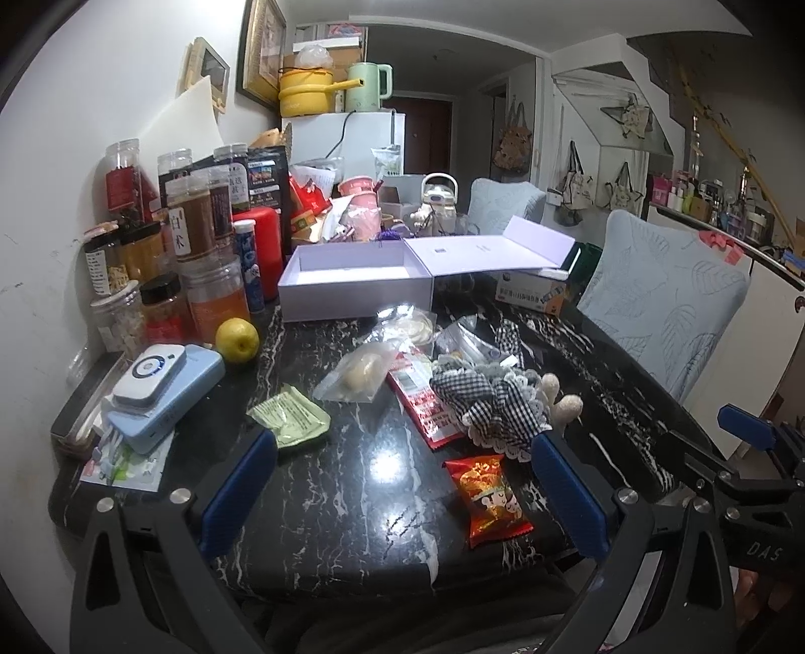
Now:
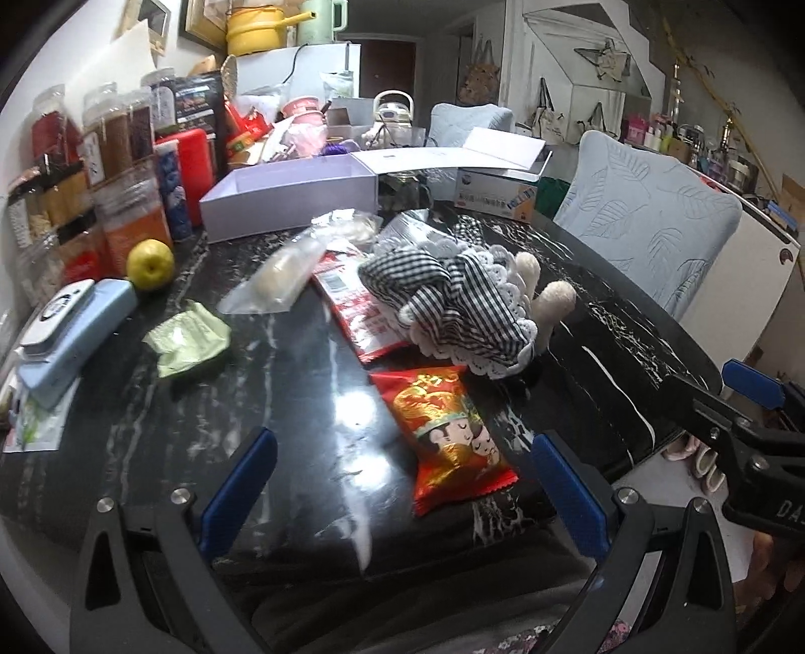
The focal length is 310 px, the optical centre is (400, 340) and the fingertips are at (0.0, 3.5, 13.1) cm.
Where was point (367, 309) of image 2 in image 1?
[433, 406]
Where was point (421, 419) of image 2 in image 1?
[476, 491]
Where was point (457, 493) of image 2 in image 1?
[495, 535]
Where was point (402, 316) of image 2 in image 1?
[463, 420]
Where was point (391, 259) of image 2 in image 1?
[457, 379]
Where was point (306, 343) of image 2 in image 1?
[387, 429]
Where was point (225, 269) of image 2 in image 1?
[306, 353]
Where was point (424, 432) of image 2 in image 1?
[478, 498]
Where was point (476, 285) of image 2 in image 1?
[515, 401]
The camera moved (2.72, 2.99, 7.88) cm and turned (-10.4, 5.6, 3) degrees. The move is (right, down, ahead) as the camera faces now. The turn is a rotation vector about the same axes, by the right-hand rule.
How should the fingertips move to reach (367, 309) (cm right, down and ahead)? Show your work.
Match in image 1: (433, 406)
Lens distortion: small
Without the rotation = (433, 406) rotated by (10.4, -5.6, -3) degrees = (404, 348)
Parallax in y = 348 - 309 = 39 px
Pixels from centre = 348 - 340 = 8 px
Depth = (focal length * move down - pixels from centre * move ahead) / parallax = (310 * 2.99 - 8 * 7.88) / 39 = (926.9 - 63.04) / 39 = 863.86 / 39 = 22.2 cm
Right of the camera = (x - centre x) * depth / focal length = (367 - 400) * 22.2 / 310 = -2.4 cm
Down from the camera = (y - centre y) * depth / focal length = (309 - 340) * 22.2 / 310 = -2.2 cm
Offset = (right, down, depth) - fingertips = (-2.4, -2.2, 22.2) - (0.0, 3.5, 13.1) = (-2.4, -5.7, 9.1) cm
Would closing now pinch that exact spot? no
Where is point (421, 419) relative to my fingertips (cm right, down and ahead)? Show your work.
Match in image 1: (476, 491)
Lens distortion: too large to triangulate
Depth by eye ≈ 12.2 cm
Right of the camera = (x - centre x) * depth / focal length = (421 - 400) * 12.2 / 310 = 0.8 cm
Down from the camera = (y - centre y) * depth / focal length = (419 - 340) * 12.2 / 310 = 3.1 cm
Offset = (right, down, depth) - fingertips = (0.8, 3.1, 12.2) - (0.0, 3.5, 13.1) = (0.8, -0.4, -0.9) cm
Would closing now pinch that exact spot? yes
